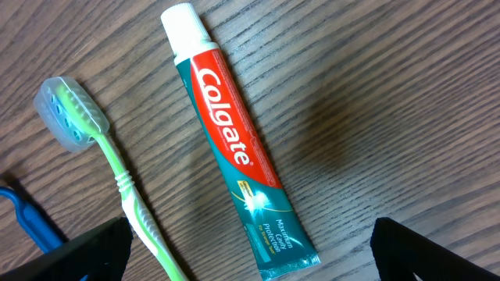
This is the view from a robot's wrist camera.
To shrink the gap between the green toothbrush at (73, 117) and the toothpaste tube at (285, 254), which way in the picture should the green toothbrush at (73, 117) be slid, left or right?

right

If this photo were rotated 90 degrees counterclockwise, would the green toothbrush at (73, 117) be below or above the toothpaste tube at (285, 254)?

below

